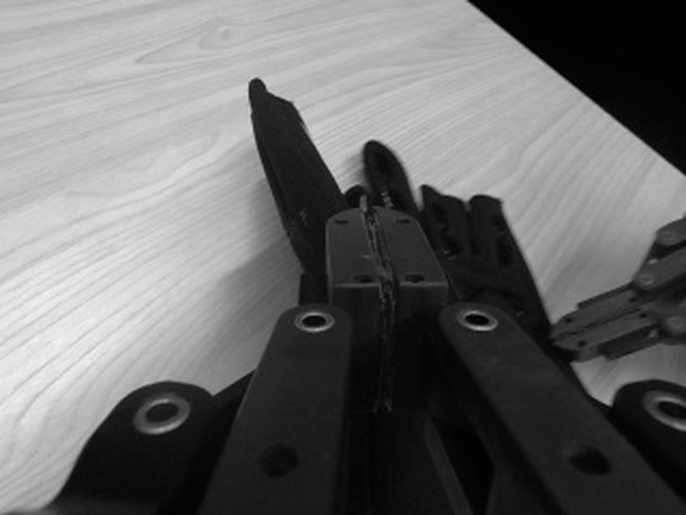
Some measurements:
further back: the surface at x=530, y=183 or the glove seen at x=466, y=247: the surface at x=530, y=183
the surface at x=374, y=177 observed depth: 238 mm
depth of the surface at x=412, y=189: 238 mm
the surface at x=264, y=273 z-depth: 202 mm
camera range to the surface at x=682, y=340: 195 mm
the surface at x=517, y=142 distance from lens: 320 mm
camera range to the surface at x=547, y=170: 314 mm
